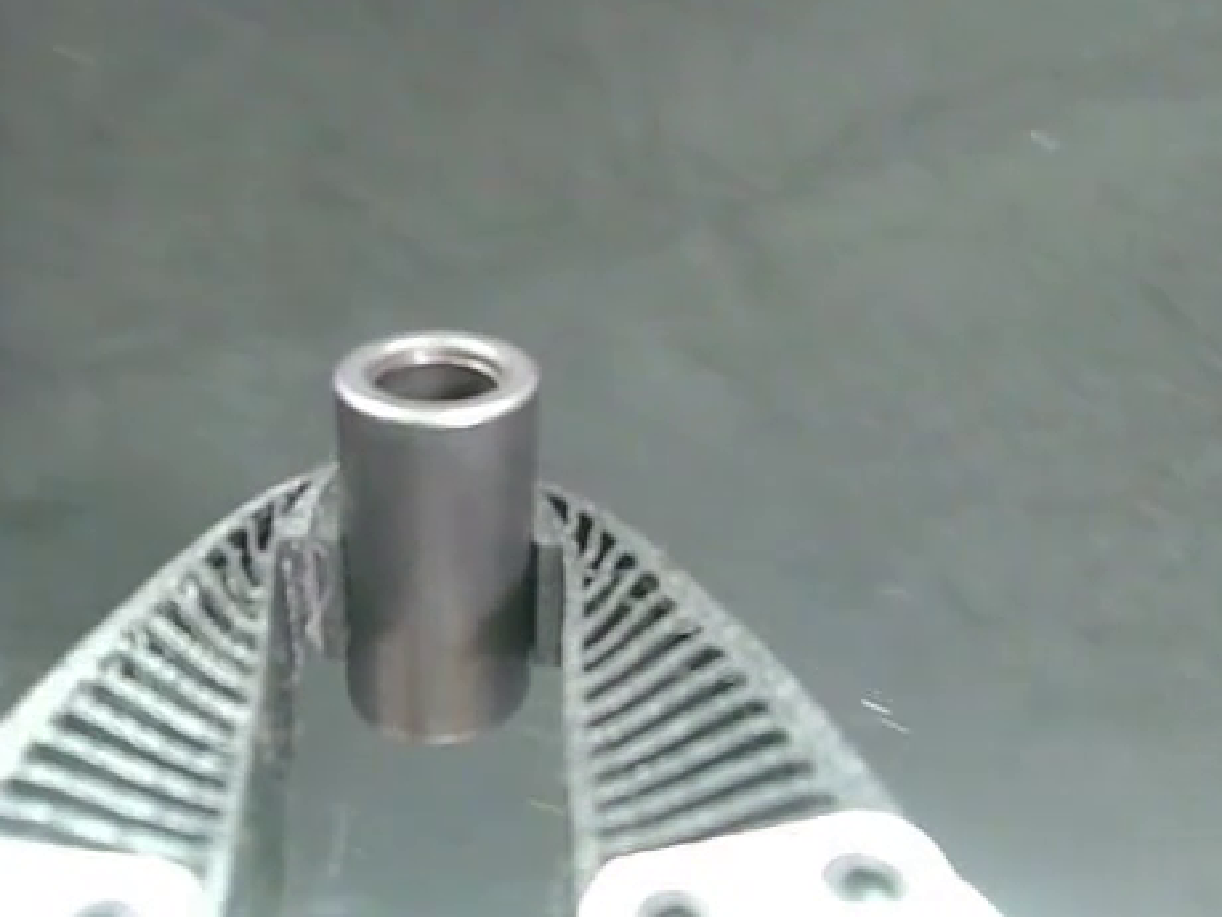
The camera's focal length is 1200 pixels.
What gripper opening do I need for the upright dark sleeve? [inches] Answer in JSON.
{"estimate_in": 0.7}

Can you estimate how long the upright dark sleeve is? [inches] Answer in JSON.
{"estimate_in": 1.6}

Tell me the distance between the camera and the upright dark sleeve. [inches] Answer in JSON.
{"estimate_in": 4.3}

